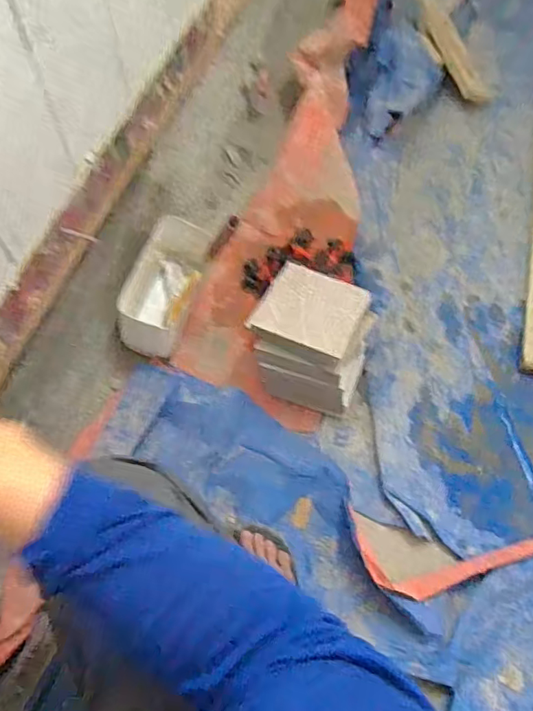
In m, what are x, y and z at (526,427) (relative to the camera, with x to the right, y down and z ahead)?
(0.510, 0.144, 0.996)

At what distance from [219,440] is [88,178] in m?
0.432

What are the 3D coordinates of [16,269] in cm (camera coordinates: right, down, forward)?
(-27.6, -8.9, 63.5)

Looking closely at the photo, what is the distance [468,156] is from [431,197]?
153 mm

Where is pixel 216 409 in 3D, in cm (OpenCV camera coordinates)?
(-8.4, 10.0, 92.4)

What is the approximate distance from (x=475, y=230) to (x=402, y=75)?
15.38 inches

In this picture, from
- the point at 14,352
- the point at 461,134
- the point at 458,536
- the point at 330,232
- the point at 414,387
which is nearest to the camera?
the point at 14,352

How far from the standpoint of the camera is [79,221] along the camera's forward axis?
29.05 inches

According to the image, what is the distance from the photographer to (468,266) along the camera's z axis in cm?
115.5

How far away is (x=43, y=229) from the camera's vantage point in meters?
0.666

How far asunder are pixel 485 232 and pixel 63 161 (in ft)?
2.962

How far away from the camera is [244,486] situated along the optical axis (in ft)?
2.907

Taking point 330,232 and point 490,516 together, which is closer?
point 490,516

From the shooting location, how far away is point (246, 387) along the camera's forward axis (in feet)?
3.327

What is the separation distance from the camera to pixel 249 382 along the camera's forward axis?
3.336ft

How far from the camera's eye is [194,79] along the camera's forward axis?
0.974 metres

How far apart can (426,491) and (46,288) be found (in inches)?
25.89

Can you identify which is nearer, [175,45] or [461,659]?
[461,659]

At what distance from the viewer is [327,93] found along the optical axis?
1.267m

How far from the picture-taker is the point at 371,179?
1221 mm

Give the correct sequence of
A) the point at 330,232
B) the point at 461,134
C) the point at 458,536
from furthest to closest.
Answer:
the point at 461,134
the point at 330,232
the point at 458,536

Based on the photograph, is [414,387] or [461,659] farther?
[414,387]

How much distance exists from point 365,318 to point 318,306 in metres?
0.079
